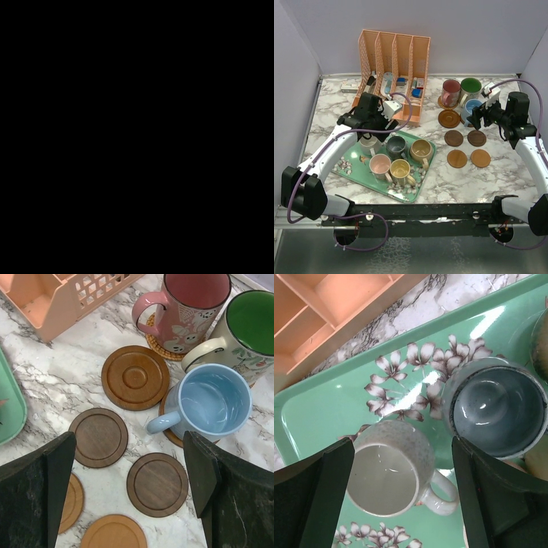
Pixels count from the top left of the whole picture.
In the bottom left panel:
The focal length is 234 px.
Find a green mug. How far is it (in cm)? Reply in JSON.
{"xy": [260, 328], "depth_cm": 35.0}
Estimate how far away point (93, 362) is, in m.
0.384
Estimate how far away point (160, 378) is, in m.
0.376
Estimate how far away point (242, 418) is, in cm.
28.4
